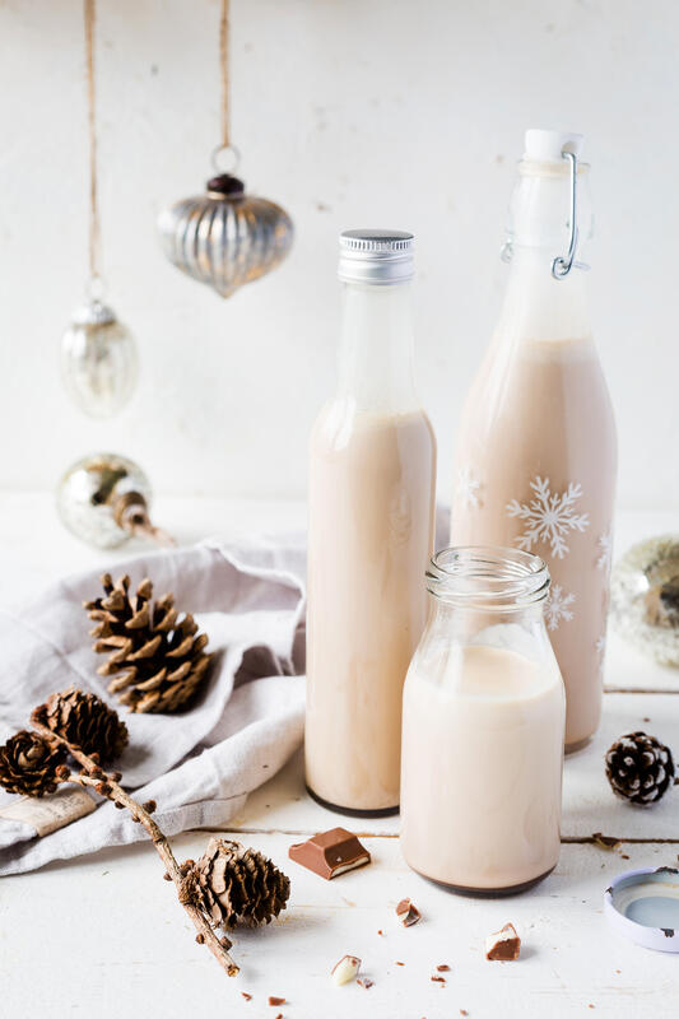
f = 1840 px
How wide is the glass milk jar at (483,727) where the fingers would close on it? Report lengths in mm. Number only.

61

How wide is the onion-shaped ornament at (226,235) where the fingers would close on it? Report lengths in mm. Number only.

71

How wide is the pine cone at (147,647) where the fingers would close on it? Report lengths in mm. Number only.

49

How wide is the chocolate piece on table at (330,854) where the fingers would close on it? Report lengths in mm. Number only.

20

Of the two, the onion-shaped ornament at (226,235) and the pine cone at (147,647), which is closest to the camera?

pine cone

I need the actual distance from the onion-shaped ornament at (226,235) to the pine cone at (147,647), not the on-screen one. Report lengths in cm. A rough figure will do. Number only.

25

